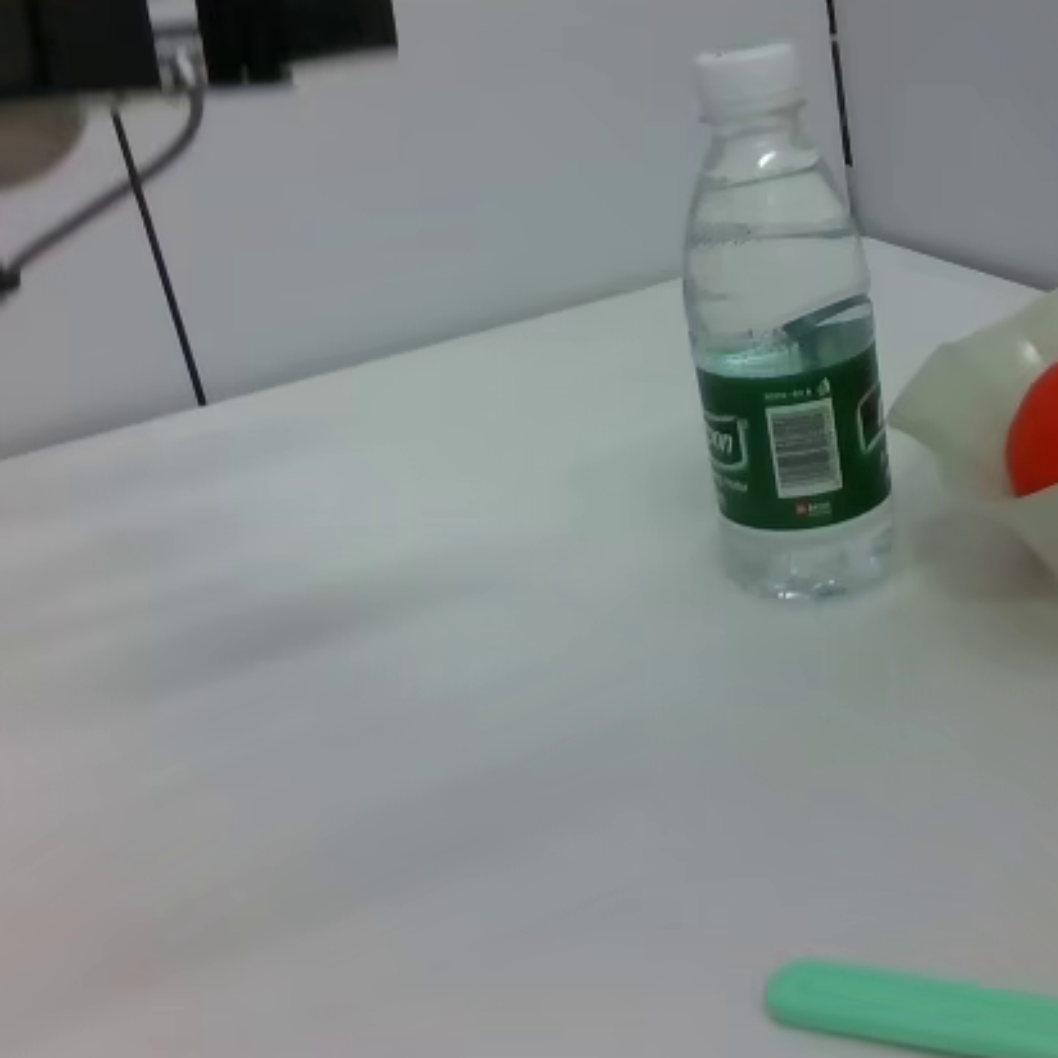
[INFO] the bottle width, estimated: 5.8 cm
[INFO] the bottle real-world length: 17.8 cm
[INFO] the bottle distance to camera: 48.3 cm
